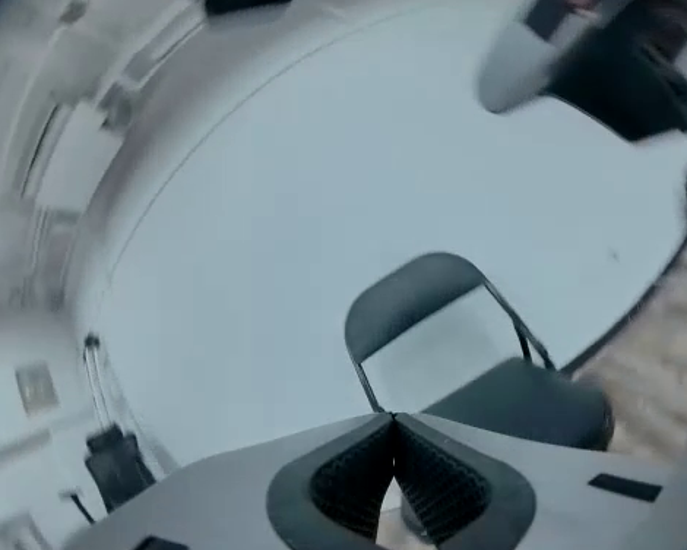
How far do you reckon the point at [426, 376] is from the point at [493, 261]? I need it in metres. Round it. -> 0.51 m
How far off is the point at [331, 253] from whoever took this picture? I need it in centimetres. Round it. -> 88 cm
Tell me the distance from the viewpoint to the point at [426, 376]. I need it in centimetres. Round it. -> 72 cm
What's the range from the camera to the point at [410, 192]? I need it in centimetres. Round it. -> 82 cm
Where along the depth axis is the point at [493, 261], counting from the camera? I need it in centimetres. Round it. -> 71 cm
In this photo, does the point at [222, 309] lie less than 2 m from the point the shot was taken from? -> yes
